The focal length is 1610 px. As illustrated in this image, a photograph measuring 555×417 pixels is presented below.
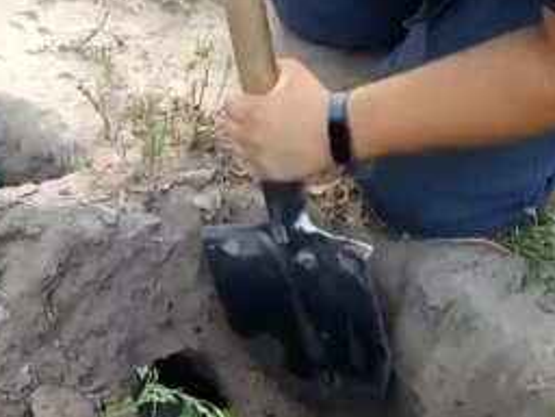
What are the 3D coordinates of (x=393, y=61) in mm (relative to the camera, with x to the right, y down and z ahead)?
(162, -206, 2309)

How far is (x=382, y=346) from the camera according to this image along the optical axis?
207 cm

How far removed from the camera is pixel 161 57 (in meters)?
2.49

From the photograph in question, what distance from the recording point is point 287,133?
1939 millimetres

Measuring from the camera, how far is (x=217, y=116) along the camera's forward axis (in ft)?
7.42

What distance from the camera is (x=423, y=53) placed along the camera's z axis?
224 centimetres

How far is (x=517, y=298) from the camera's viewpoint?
2026mm

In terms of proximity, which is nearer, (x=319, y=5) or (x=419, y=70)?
(x=419, y=70)

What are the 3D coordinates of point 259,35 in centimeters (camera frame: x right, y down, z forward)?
(-2, -20, 192)

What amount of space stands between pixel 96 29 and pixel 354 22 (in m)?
0.40

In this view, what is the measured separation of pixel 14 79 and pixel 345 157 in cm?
69

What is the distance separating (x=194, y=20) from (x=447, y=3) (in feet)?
1.70

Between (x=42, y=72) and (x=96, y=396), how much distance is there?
0.64 metres

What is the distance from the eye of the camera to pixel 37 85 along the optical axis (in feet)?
7.92

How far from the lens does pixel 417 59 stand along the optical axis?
7.36 feet

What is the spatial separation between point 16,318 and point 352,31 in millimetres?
788

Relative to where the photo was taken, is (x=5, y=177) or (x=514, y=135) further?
(x=5, y=177)

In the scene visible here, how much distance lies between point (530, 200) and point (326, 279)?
29 cm

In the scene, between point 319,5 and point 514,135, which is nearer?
point 514,135

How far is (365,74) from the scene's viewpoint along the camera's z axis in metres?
2.52

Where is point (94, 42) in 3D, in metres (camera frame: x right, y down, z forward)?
(-0.29, -0.26, 2.51)
